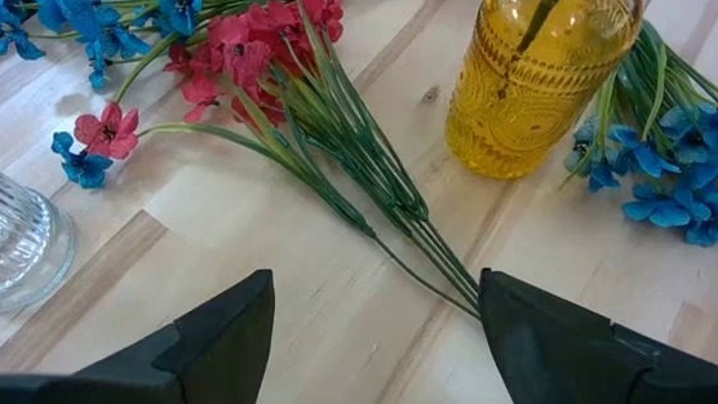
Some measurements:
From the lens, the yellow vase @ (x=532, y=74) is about 18.0 centimeters away.
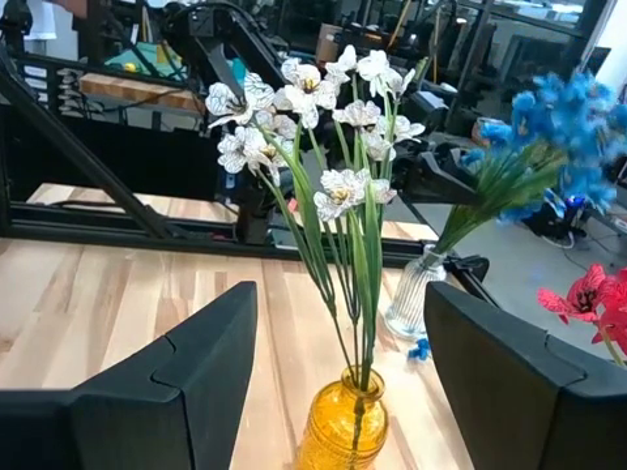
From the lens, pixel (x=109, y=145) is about 151.6 centimeters away.
